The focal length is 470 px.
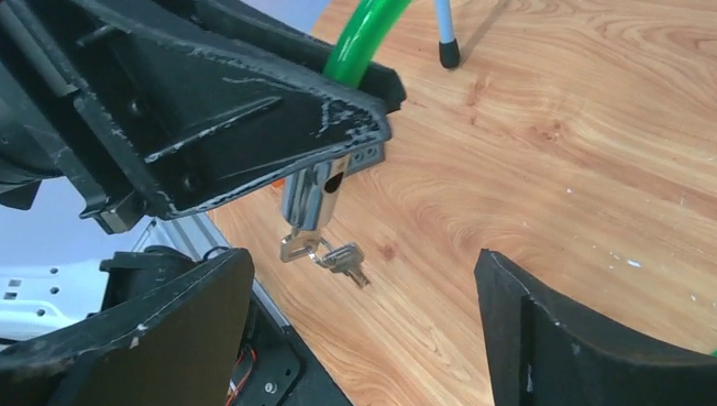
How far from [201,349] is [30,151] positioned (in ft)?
0.367

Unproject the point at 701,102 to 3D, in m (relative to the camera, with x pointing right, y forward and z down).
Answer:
(0.233, 0.309, -0.068)

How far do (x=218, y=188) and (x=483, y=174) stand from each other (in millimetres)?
275

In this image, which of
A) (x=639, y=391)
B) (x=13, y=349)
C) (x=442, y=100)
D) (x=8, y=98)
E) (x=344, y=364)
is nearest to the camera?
(x=639, y=391)

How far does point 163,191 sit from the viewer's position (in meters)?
0.158

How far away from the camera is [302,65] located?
0.530 ft

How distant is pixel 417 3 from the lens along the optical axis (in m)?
0.539

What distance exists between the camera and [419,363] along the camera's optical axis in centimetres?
36.2

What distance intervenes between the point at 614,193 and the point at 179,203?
11.33 inches

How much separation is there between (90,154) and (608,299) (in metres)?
0.297

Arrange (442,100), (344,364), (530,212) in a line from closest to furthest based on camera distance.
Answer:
(530,212), (344,364), (442,100)

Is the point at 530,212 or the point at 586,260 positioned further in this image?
the point at 530,212

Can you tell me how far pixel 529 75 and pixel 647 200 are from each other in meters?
0.154

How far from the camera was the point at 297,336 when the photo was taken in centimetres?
45.1

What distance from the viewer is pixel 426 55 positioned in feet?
1.627

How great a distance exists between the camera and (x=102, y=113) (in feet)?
0.476

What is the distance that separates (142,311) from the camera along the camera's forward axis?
96 millimetres

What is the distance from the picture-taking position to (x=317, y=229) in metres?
0.189

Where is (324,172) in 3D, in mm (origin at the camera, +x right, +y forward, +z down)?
(-12, 172, -11)

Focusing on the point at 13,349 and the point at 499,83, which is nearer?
the point at 13,349

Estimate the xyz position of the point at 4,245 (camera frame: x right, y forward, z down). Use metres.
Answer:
(-0.452, 0.616, 0.055)

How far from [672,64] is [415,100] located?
226 millimetres

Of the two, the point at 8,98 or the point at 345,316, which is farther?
the point at 345,316
